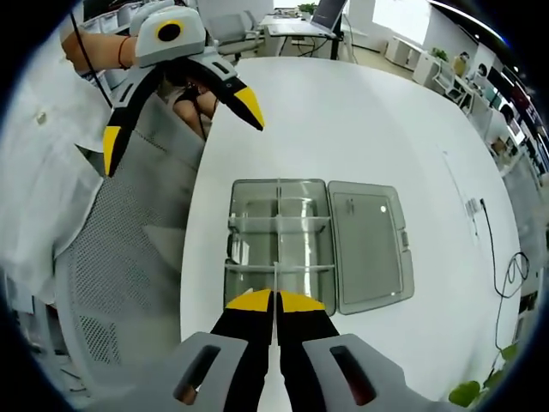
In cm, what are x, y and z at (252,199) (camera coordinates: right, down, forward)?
(-3.3, -1.4, 25.8)

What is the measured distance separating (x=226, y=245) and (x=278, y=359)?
0.563 feet

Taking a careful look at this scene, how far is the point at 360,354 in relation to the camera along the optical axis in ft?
0.143

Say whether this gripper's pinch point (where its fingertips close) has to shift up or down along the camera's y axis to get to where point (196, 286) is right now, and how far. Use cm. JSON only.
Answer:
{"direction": "down", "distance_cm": 4.2}

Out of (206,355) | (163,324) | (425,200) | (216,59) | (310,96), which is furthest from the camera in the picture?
(310,96)

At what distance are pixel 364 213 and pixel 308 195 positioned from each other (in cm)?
8.3

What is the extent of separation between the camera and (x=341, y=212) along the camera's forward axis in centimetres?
22.2

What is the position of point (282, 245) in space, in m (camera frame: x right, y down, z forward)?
(0.009, 0.048, 0.234)

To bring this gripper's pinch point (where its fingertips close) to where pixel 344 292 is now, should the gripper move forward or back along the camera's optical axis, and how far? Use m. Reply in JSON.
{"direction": "forward", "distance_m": 0.054}

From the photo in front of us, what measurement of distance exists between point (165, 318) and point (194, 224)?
0.492 feet

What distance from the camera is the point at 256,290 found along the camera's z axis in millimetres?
210

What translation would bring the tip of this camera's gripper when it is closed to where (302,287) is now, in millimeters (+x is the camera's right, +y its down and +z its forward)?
(30, 35, 86)

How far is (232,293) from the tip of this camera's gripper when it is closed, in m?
0.089

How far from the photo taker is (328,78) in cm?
43.2

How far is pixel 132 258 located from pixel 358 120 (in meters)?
0.490

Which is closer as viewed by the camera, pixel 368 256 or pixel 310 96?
pixel 368 256

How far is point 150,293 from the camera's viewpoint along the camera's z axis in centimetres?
18.3

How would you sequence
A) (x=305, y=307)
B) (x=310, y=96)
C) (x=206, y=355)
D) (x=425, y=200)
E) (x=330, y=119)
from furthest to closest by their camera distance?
(x=310, y=96) → (x=330, y=119) → (x=425, y=200) → (x=305, y=307) → (x=206, y=355)

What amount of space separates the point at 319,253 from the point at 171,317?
0.754 ft

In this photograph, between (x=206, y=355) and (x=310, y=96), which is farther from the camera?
(x=310, y=96)

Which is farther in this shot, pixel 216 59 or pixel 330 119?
pixel 330 119

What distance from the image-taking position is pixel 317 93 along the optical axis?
386 mm

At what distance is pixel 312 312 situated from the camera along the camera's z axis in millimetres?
80

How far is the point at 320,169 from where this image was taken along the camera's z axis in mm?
285

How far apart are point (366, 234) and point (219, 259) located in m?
0.198

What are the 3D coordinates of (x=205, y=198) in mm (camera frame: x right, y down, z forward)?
(-109, -17, 268)

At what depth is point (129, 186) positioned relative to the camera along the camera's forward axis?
7.56 inches
